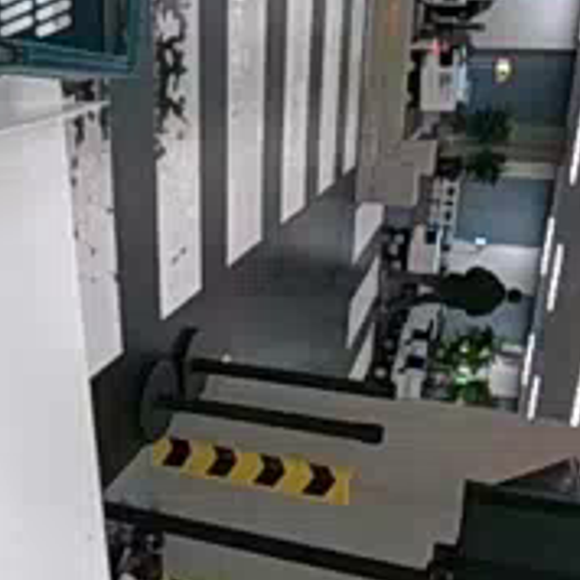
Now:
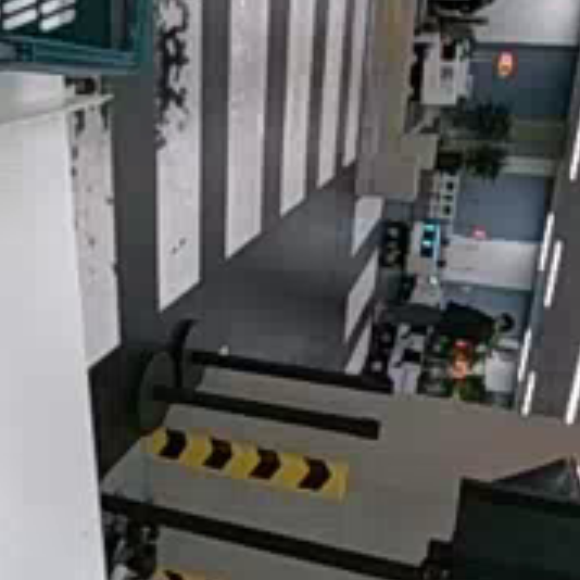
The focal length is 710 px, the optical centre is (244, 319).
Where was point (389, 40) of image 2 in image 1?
[387, 47]
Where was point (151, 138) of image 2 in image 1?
[150, 148]
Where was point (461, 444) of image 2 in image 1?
[464, 448]
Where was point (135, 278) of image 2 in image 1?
[136, 287]
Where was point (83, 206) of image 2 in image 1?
[83, 216]
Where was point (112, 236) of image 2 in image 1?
[113, 245]
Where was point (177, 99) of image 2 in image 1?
[176, 108]
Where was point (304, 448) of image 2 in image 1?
[308, 454]
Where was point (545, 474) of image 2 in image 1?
[549, 475]
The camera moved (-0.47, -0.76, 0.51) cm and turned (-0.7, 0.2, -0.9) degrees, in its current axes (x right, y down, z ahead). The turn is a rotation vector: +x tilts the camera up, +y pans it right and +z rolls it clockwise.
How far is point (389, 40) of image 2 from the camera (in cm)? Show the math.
In image 1: (387, 47)
Lens distortion: small
Without the rotation = (387, 47) rotated by (0.7, -0.2, 0.9) degrees = (389, 39)
Disparity in y = 39 - 40 = -1 px, too small to triangulate
Estimated depth: about 672.5 cm
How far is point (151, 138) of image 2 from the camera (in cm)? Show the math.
In image 1: (150, 148)
Lens distortion: small
Without the rotation = (150, 148) rotated by (0.7, -0.2, 0.9) degrees = (150, 137)
Disparity in x = 150 - 151 = -1 px, too small to triangulate
Estimated depth: about 247.1 cm
